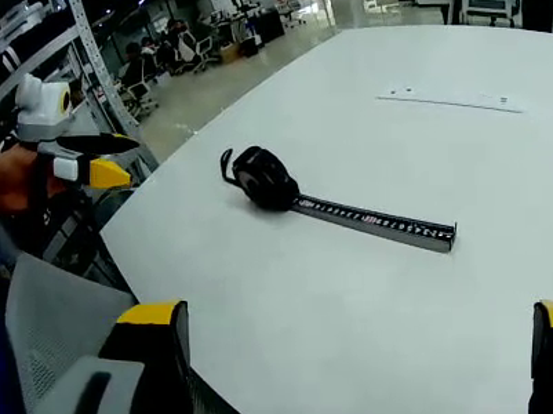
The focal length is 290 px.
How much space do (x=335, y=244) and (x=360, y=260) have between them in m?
0.039

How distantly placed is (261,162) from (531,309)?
0.365 meters

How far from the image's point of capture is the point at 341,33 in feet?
3.390

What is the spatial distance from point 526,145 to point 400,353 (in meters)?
0.348

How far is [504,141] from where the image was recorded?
1.090 feet

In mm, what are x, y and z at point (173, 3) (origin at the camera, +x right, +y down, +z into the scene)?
(-2703, -4363, 5231)

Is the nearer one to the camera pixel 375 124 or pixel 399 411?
pixel 399 411

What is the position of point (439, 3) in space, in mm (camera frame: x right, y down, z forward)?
(2626, -3530, 3572)

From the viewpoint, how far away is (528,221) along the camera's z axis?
0.792ft

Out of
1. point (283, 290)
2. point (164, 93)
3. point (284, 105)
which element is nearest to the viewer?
point (283, 290)

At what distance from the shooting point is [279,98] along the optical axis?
0.720m

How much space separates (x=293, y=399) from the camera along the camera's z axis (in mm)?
240

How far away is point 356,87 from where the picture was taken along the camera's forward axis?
61.8 cm

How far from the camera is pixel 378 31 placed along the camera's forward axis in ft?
3.024

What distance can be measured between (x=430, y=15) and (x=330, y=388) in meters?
4.930

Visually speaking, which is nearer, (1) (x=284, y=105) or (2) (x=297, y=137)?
(2) (x=297, y=137)

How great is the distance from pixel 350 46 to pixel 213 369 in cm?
97.5

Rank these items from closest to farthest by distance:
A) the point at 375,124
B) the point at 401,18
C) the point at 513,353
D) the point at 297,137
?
the point at 513,353, the point at 375,124, the point at 297,137, the point at 401,18

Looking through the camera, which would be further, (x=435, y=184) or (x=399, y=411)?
(x=435, y=184)

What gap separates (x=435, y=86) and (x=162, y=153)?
2971mm

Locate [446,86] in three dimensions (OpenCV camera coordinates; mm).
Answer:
(340, -247, 489)

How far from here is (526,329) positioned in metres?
0.179

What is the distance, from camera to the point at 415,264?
0.282 metres
